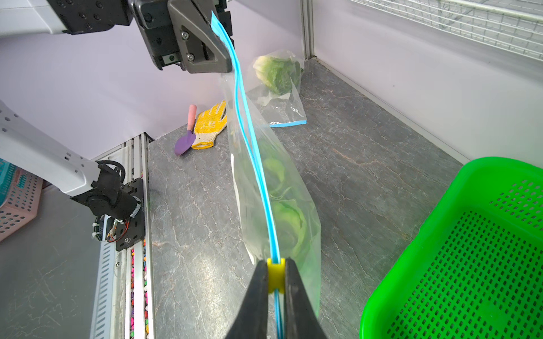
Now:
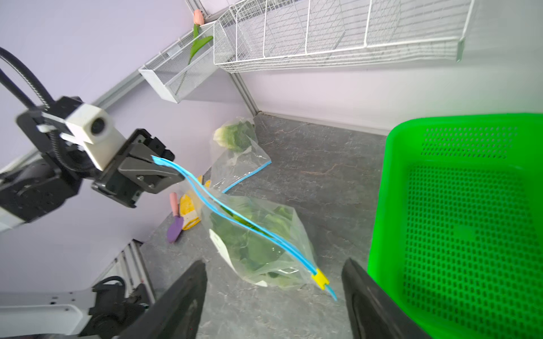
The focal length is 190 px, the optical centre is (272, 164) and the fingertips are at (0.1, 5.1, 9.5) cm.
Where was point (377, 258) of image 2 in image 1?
[387, 292]
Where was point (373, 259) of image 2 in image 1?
[382, 291]
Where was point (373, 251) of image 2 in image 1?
[385, 282]
